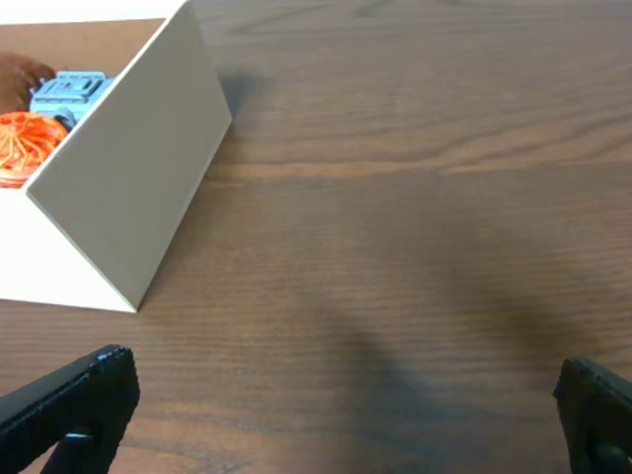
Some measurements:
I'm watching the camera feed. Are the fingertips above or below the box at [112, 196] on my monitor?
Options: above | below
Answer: below
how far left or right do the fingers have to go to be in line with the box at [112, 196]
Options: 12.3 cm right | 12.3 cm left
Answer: 12.3 cm left
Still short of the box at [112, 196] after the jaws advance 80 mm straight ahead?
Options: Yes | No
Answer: Yes
